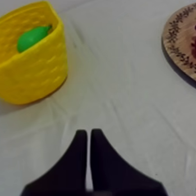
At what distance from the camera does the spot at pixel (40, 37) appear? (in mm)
Looks like 470 millimeters.

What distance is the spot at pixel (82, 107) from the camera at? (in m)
The camera is 0.386 meters from the spot at pixel (82, 107).

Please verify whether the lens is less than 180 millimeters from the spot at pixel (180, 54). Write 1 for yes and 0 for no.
0

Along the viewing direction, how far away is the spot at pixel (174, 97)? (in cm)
It's about 34.6 centimeters away.

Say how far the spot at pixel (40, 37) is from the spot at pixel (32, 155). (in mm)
Just about 268 millimeters.

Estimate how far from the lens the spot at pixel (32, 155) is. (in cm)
It's about 34.4 centimeters away.

